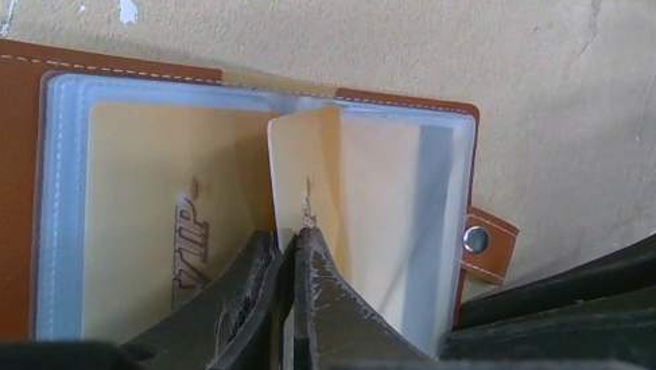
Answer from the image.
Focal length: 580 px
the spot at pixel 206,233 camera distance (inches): 6.3
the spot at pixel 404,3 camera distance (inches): 7.4
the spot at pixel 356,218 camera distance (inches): 7.1
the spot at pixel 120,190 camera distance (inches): 5.8
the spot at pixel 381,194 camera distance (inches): 7.3
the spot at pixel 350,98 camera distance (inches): 7.2
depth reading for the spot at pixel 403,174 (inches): 7.4
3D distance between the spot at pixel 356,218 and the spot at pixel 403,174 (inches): 0.9
